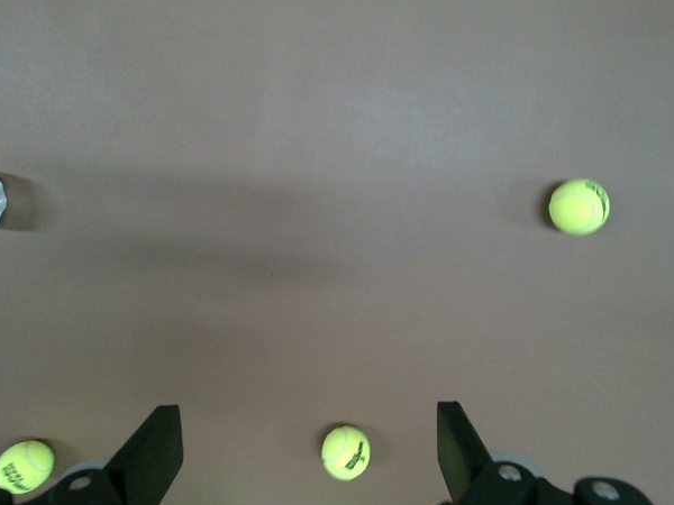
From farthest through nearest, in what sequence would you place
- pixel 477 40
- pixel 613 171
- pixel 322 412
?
pixel 322 412, pixel 613 171, pixel 477 40

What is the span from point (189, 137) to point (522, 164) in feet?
1.397

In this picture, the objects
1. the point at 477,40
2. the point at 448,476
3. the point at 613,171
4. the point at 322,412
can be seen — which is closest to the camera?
the point at 448,476

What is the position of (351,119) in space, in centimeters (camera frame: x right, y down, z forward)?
(1.8, -16.6, 54.1)

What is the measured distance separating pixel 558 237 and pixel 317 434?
44.4cm

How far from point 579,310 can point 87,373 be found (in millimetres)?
704

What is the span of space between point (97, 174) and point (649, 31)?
707mm

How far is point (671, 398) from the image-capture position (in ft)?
2.077

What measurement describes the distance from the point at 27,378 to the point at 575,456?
0.822 m

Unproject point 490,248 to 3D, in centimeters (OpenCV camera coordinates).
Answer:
(20.5, -0.5, 58.1)

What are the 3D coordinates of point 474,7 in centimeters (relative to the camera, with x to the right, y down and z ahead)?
(16.4, -29.2, 51.1)

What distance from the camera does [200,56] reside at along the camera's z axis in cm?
52.3

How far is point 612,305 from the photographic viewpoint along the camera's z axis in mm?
600

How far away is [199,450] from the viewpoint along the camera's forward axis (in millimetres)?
654

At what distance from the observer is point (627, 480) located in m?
0.667

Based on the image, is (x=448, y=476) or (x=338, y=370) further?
(x=338, y=370)

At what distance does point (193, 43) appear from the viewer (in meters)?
0.519

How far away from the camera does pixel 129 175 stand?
0.557 m

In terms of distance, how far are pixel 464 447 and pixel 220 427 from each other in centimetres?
60.2

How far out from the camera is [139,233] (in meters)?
0.575

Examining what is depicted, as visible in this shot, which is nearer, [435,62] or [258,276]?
[435,62]

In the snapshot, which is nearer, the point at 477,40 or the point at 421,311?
the point at 477,40

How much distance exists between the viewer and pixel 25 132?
544 millimetres
